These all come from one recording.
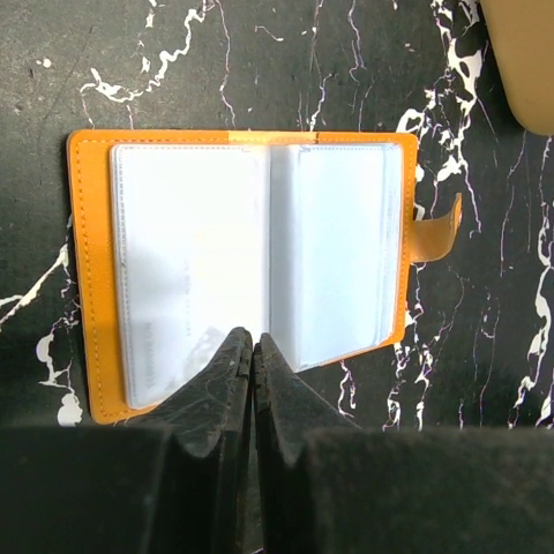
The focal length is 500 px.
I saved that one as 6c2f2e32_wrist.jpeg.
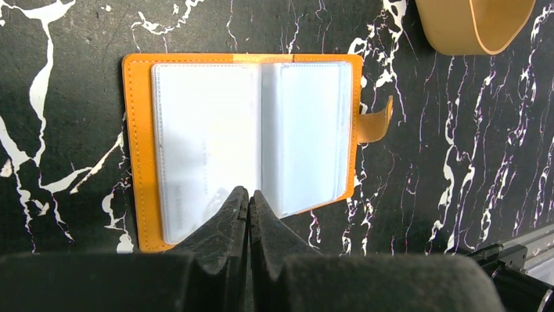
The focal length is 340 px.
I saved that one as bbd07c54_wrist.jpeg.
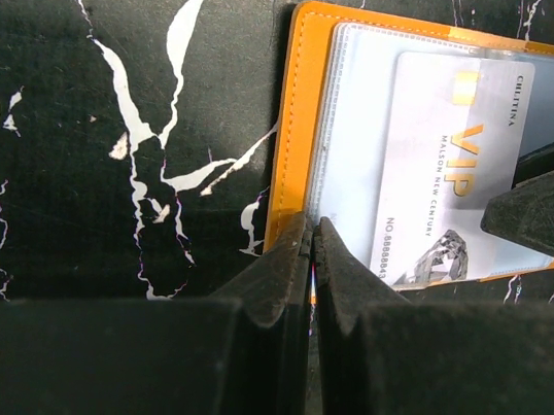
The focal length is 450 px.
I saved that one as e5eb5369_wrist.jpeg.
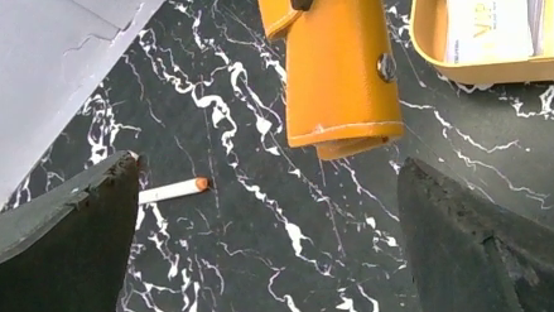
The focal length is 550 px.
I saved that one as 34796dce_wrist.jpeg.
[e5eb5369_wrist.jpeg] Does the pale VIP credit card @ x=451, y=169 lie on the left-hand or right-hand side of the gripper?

Easy: right.

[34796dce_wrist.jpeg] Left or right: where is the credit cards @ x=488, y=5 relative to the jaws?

Should be right.

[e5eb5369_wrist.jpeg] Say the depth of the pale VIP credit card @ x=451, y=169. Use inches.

I'd estimate 6.4 in.

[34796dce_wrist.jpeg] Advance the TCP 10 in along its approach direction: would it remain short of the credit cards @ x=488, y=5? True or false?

false

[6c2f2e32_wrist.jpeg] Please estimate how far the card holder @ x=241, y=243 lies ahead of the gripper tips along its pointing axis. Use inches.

It's 2.1 in.

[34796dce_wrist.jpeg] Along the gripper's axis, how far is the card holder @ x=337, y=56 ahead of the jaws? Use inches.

Approx. 0.3 in.

